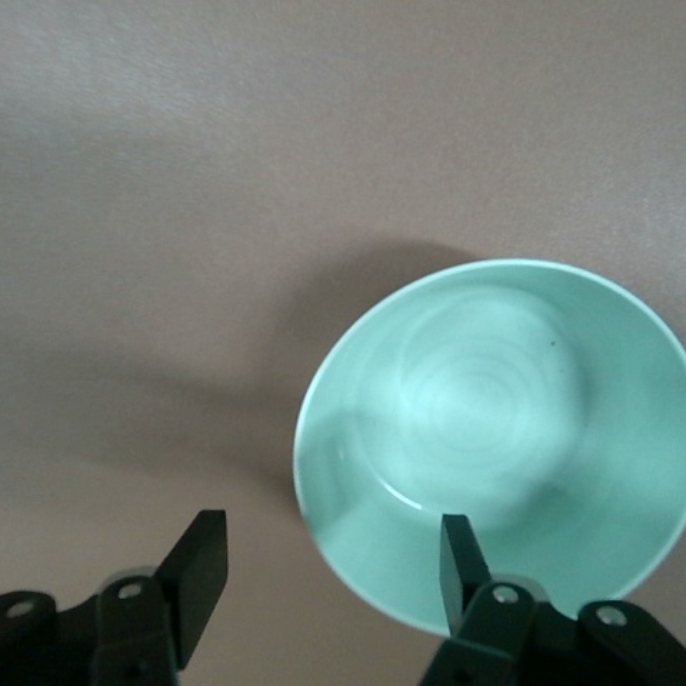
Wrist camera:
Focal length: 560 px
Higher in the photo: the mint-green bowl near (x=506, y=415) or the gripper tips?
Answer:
the mint-green bowl near (x=506, y=415)
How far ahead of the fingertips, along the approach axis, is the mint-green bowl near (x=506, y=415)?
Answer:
43 mm
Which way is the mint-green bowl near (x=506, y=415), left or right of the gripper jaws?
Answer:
right
